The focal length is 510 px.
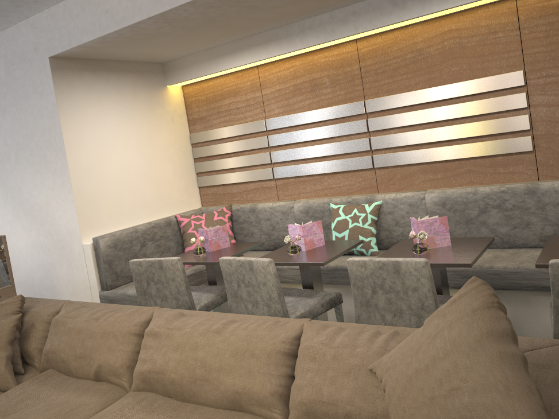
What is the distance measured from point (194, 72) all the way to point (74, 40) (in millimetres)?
1115

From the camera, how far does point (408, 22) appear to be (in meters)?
3.34

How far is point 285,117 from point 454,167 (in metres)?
1.38

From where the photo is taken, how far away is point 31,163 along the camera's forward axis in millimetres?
3925

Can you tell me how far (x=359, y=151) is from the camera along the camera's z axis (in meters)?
3.77

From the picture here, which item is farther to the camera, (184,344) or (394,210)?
(394,210)

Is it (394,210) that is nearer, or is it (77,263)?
(394,210)

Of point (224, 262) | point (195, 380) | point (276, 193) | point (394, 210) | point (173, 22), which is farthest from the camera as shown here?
point (276, 193)

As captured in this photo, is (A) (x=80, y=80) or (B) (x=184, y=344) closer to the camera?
(B) (x=184, y=344)

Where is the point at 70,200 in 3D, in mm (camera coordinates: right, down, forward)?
(-1527, -71, 3726)

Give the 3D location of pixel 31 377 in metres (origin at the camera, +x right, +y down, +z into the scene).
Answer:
(-1.16, 0.79, 2.46)

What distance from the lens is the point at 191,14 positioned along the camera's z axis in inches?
119

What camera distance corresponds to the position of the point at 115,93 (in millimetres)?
4022

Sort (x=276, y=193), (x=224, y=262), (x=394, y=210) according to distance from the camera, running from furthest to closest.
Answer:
(x=276, y=193) → (x=394, y=210) → (x=224, y=262)

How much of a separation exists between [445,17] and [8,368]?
320 cm

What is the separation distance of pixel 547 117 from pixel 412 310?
1682mm

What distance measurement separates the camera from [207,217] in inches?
166

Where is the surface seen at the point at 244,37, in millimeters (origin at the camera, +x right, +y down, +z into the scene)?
(-273, -1342, 3870)

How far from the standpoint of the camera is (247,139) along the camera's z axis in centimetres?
431

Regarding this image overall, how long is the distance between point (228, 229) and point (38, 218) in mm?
1491

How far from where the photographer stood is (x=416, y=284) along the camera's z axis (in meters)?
2.13

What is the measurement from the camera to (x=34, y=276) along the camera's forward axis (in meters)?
4.19

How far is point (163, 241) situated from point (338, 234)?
57.1 inches
